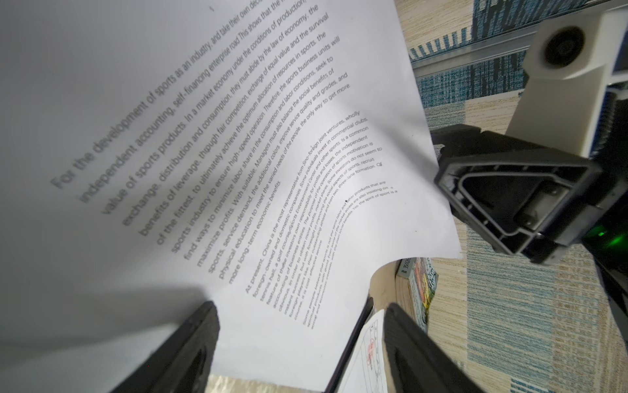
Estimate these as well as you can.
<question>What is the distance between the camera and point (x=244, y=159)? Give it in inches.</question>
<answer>I'd estimate 4.2 inches.</answer>
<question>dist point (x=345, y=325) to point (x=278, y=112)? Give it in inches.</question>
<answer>I get 6.5 inches.</answer>
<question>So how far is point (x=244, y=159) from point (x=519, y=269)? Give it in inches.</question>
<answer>I'd say 25.8 inches.</answer>
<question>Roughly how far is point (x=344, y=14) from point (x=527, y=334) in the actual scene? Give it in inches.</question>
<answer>Roughly 28.2 inches in a straight line.</answer>
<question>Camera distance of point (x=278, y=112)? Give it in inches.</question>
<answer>About 5.0 inches from the camera.</answer>
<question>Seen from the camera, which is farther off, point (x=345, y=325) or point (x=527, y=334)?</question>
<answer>Point (x=527, y=334) is farther.</answer>
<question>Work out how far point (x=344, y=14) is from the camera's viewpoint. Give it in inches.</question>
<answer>About 5.6 inches.</answer>
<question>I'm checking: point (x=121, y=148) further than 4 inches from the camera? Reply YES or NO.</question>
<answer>NO.</answer>
